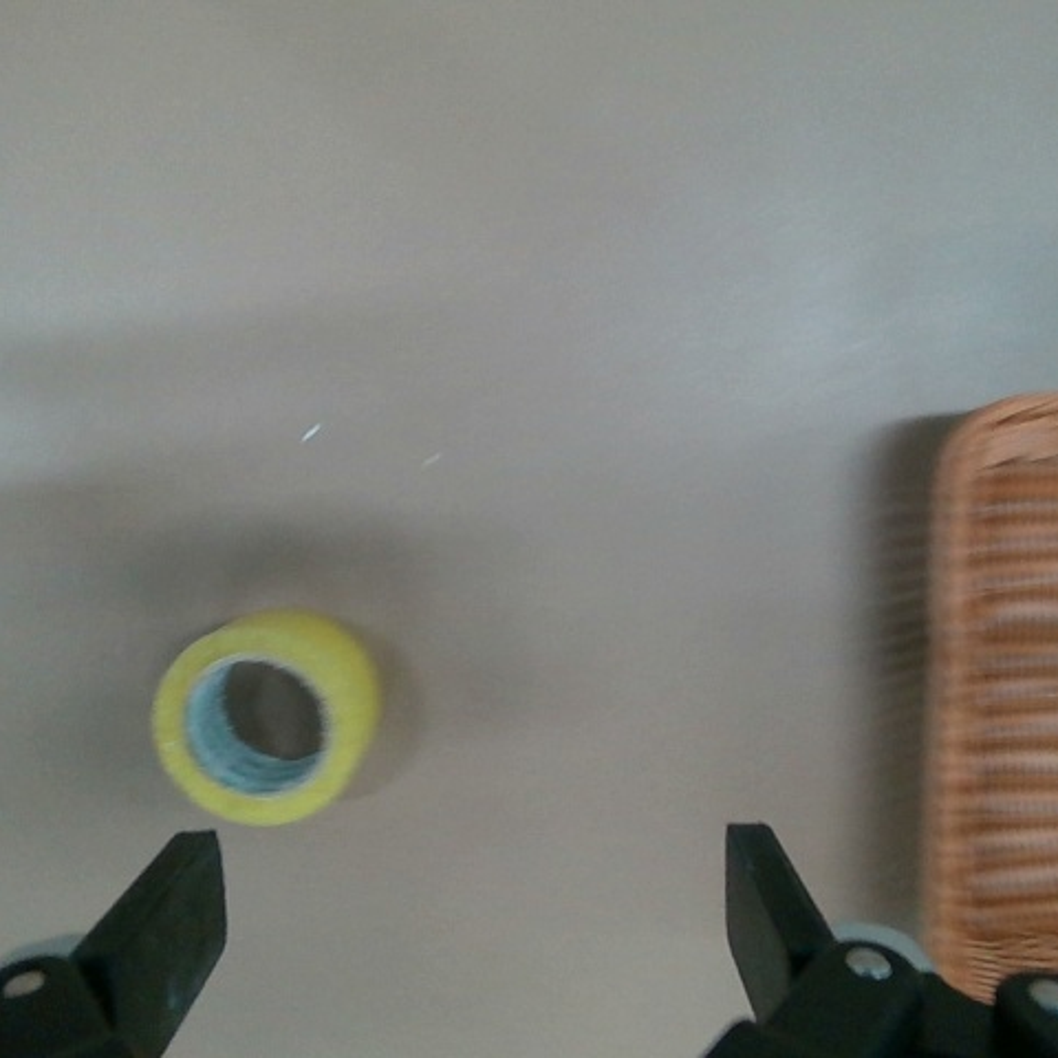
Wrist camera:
the tape near (x=254, y=787) width, estimated (centimeters) ... 11
